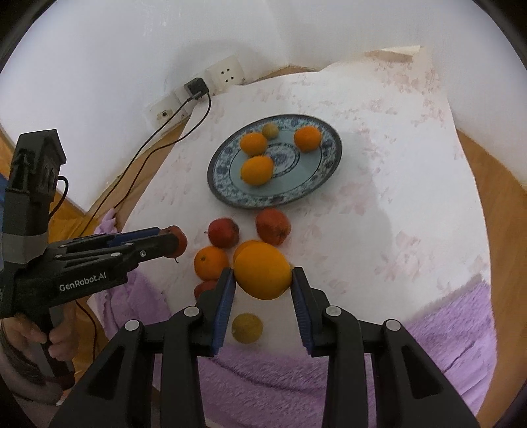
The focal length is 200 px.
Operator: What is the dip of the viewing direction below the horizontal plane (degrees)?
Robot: 52
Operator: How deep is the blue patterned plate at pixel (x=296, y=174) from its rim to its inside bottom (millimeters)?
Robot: 14
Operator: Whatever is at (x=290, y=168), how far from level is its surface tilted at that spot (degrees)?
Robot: 1
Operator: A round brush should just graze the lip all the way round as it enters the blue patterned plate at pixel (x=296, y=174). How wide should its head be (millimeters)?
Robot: 164
